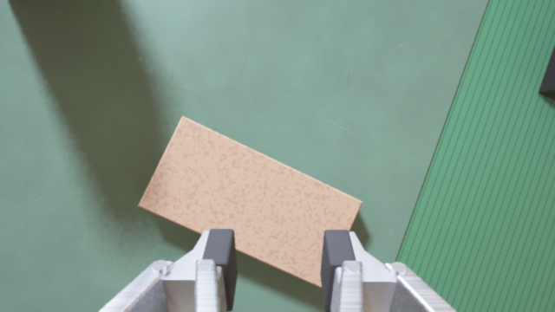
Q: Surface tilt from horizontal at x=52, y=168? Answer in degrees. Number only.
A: 0
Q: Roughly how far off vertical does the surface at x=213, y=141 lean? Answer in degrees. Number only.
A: 90
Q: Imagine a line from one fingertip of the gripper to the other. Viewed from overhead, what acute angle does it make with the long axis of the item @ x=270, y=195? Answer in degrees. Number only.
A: 25
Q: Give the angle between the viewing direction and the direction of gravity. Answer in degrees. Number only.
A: 6
